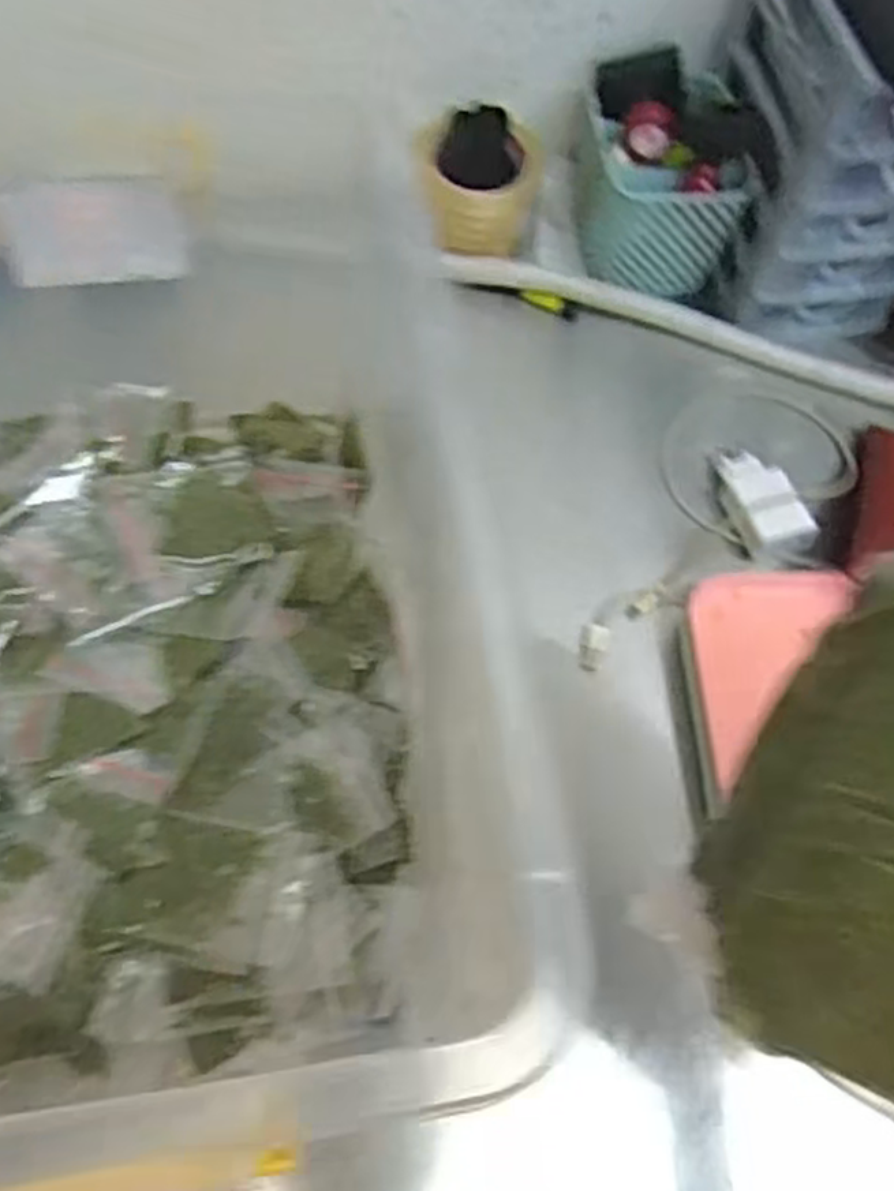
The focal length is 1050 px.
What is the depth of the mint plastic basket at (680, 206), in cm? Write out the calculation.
Edge pixels: (672, 44), (672, 301)
Physical size ≈ 19.7 cm
Apparent size = 301 - 44 = 257 px
Distance from the camera = focal length · physical size / apparent size = 1050 · 19.7 / 257 = 80.5 cm
